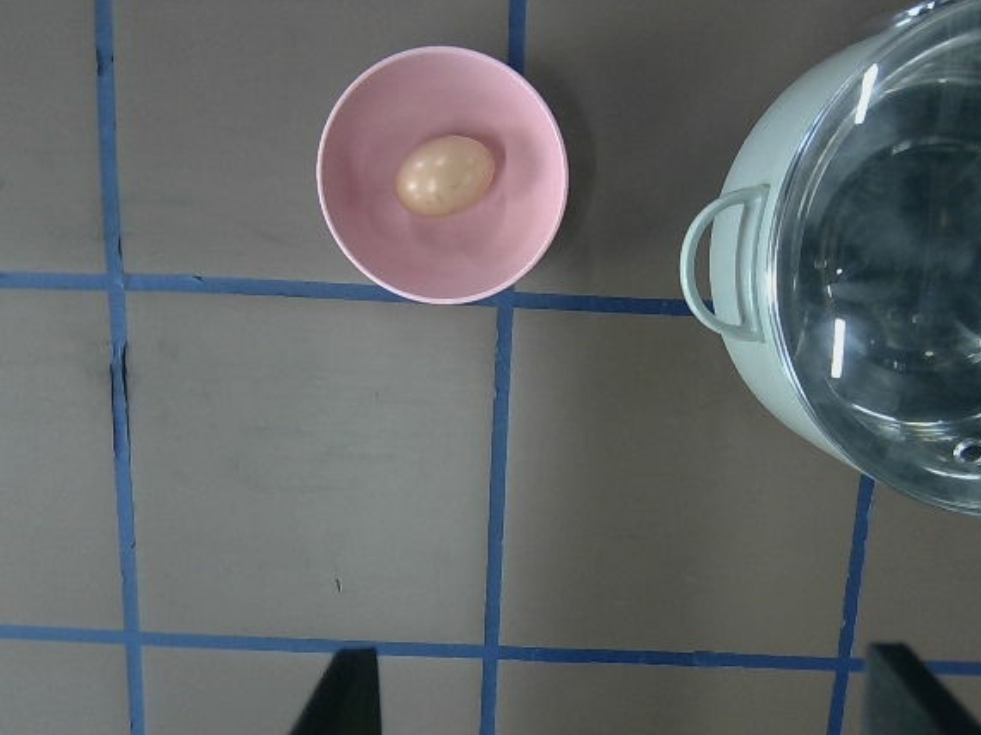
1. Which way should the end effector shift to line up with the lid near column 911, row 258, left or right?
Right.
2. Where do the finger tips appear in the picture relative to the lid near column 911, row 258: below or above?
Below.
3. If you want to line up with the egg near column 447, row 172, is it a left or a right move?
Left.
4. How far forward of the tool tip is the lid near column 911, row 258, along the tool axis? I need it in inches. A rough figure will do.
11 inches.
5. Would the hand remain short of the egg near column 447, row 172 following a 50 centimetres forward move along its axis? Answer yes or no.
No.
